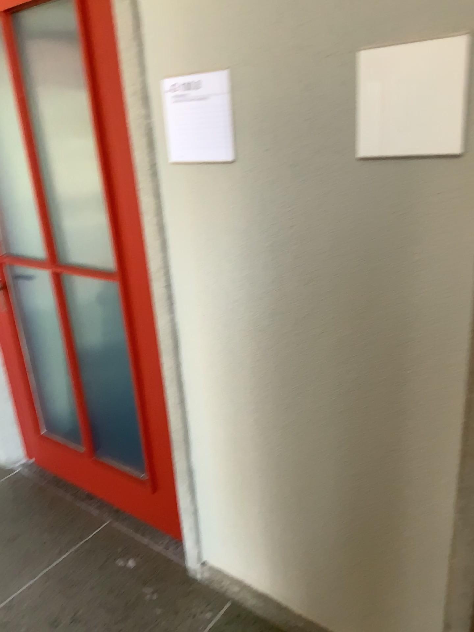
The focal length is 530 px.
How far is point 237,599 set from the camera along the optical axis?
1838 mm

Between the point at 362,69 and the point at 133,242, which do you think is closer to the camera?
the point at 362,69

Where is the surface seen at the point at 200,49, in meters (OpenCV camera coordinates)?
(-0.09, -0.62, 1.26)

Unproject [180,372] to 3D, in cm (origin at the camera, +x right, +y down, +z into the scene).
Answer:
(-18, 20, 165)

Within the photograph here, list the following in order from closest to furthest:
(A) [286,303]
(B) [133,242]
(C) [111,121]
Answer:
(A) [286,303] → (C) [111,121] → (B) [133,242]

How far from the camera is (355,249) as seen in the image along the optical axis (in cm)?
119

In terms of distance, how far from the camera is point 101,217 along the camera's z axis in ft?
10.7

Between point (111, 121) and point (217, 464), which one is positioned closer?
point (111, 121)

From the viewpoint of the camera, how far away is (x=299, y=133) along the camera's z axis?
1.18 meters

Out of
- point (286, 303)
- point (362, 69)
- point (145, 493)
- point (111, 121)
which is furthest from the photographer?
point (145, 493)

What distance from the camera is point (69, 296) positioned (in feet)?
6.79

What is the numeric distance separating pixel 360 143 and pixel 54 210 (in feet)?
6.49

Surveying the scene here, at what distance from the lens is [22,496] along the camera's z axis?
2.47 m

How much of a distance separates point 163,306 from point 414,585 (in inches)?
40.5

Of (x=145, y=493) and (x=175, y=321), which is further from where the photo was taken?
(x=145, y=493)

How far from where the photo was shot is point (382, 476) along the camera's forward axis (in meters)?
1.33

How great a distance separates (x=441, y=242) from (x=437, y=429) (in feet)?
1.43

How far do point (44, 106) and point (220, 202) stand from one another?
2.02 meters

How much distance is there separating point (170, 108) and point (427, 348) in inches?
34.3

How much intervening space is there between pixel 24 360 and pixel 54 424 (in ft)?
1.37

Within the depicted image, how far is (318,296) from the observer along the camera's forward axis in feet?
4.21

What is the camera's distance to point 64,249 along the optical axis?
276cm

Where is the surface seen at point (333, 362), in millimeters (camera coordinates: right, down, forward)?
(244, 135, 1317)
